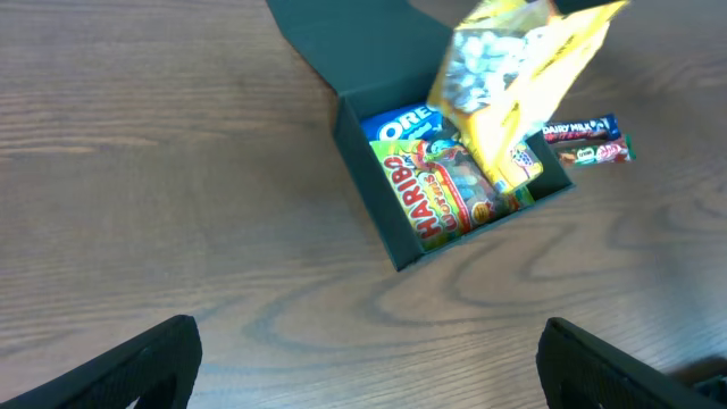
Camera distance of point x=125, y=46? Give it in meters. About 0.431 meters
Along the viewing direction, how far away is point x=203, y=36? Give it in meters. About 0.455 meters
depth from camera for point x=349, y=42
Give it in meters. About 0.491 meters
